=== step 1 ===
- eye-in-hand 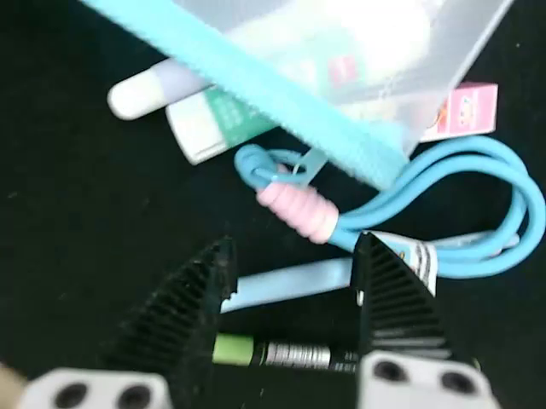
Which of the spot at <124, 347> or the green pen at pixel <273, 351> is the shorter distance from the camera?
The spot at <124, 347>
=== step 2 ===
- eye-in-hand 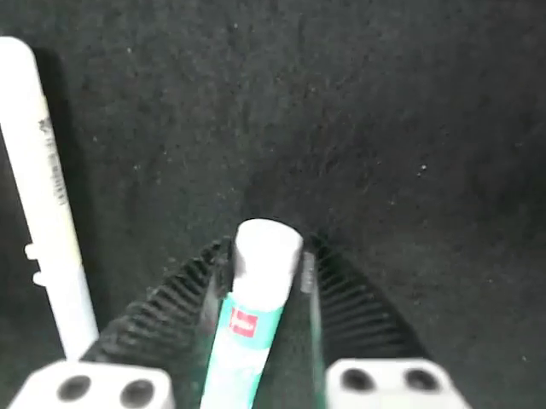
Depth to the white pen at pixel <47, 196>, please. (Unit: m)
0.124 m
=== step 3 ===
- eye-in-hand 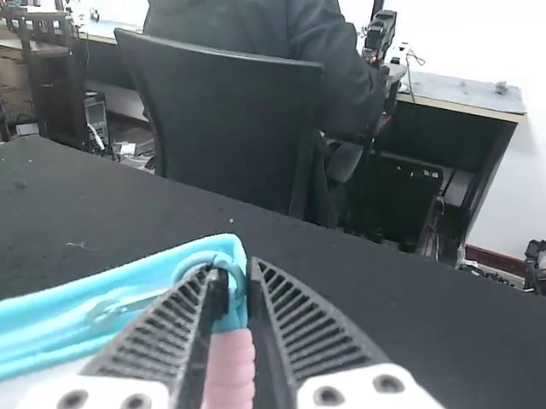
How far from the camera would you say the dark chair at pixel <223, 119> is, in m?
0.764 m
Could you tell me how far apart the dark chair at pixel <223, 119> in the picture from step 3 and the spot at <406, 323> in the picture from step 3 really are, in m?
0.533 m
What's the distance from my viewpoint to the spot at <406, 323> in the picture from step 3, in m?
0.360 m
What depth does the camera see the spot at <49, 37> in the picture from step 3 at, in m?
1.758 m
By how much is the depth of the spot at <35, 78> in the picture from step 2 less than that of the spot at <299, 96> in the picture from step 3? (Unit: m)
0.592 m
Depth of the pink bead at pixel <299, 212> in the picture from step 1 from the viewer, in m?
0.139 m
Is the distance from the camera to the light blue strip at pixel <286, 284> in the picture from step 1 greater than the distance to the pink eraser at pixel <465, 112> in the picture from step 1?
Yes
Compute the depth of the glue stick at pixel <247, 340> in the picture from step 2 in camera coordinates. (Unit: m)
0.128 m
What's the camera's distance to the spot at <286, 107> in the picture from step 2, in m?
0.114 m
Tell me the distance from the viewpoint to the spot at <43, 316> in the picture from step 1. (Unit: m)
0.156 m
